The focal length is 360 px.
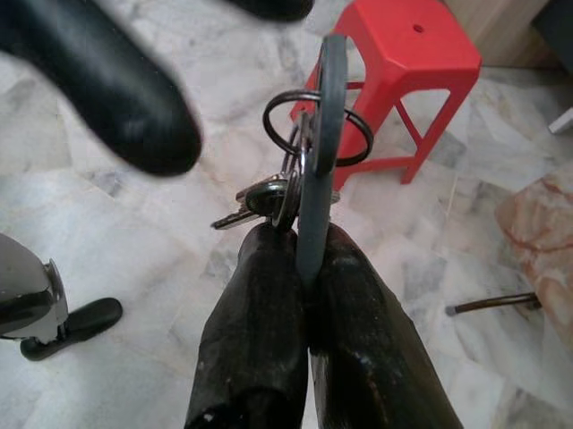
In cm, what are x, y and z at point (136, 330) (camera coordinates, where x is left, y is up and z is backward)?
(33.3, -26.3, -77.2)

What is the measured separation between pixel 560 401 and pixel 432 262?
45.6 centimetres

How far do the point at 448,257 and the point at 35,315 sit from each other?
99.1cm

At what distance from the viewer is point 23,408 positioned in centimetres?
66.4

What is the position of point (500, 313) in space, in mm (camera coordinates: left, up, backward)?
(-592, -291, -995)

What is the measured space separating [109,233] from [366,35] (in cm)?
75.4

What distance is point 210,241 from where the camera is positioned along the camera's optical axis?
90.4cm

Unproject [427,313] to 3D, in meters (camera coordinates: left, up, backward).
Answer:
(-0.370, -0.277, -0.949)

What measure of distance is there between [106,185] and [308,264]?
0.99 metres

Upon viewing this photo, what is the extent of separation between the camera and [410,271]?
99.6 centimetres

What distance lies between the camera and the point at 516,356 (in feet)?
3.10

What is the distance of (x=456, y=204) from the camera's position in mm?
1138

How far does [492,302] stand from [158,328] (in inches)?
31.09

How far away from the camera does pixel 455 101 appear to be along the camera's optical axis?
0.86 metres

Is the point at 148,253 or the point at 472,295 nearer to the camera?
the point at 148,253

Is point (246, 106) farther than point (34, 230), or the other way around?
point (246, 106)

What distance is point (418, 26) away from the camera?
82.1cm

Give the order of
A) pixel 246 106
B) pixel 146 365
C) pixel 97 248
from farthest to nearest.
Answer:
pixel 246 106
pixel 97 248
pixel 146 365

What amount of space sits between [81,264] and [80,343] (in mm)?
177

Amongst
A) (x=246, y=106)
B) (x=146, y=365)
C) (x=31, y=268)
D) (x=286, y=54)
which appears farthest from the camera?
(x=286, y=54)

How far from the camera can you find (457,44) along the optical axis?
32.15 inches

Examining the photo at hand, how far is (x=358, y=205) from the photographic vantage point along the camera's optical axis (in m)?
1.06

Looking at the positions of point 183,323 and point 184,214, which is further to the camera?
point 184,214
